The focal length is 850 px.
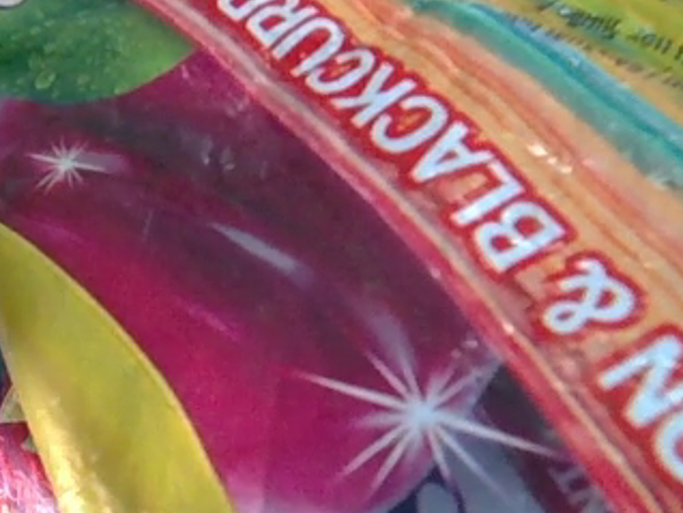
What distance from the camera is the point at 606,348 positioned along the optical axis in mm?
62

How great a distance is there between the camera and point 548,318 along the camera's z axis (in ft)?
0.21

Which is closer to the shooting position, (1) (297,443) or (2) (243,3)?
(1) (297,443)

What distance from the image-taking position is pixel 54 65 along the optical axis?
0.08 m

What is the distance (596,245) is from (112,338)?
0.127 feet

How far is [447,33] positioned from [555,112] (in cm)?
1.3

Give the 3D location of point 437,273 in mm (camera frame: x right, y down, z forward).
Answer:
(7, 1, 65)

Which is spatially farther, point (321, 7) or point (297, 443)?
point (321, 7)

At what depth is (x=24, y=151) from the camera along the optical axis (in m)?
0.08

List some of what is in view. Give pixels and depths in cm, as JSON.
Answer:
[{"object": "packet", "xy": [449, 348], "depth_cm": 6.2}]

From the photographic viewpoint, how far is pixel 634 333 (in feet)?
0.20

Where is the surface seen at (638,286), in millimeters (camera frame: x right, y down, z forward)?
(22, 2, 65)

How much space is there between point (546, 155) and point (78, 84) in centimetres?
4.3

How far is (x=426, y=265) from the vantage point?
0.07 m

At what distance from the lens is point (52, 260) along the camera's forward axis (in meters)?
0.07

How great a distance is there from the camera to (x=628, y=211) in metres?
0.07
